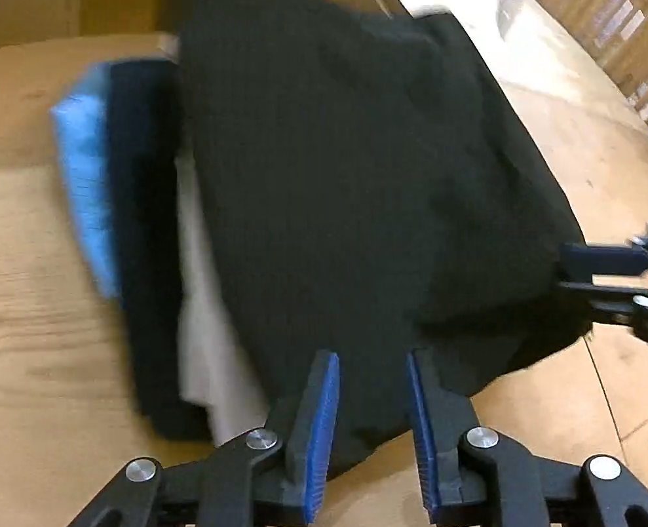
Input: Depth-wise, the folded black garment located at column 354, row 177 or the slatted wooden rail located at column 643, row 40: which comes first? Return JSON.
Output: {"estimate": "folded black garment"}
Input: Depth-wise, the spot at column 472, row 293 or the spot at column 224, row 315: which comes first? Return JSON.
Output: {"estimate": "spot at column 224, row 315"}
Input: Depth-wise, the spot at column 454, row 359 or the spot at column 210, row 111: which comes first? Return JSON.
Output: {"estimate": "spot at column 210, row 111"}
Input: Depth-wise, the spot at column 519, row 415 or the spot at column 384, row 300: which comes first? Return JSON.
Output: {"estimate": "spot at column 384, row 300"}
